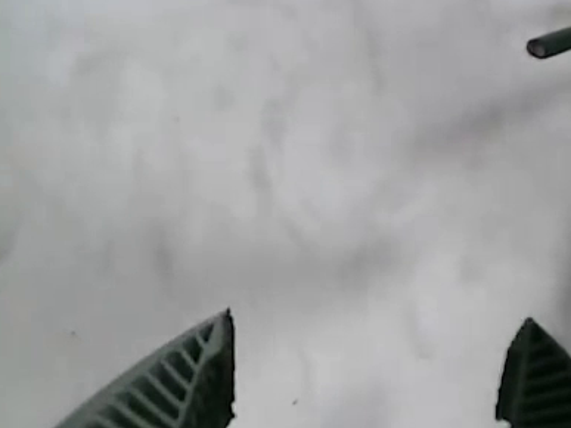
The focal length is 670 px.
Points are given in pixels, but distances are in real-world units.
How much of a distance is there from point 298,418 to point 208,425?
0.05 metres

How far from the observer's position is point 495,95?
0.14 metres

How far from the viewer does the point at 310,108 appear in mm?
143

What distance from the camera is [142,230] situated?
14.7 cm

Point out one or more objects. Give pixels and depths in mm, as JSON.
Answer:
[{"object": "white table", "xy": [170, 84], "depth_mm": 145}]

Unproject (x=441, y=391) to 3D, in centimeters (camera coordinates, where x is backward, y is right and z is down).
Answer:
(-14.5, 3.3, 3.8)

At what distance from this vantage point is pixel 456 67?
0.460 ft

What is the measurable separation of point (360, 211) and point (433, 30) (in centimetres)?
4.0

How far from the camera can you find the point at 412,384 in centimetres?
14.5

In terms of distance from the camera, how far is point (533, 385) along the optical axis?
10.0 centimetres

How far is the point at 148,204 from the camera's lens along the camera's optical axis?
0.483 ft

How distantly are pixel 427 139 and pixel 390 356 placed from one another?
47mm

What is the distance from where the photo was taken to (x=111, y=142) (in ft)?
0.48

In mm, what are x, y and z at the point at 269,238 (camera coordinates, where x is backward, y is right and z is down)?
(-145, -4, 5)

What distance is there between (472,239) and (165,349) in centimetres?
6.9
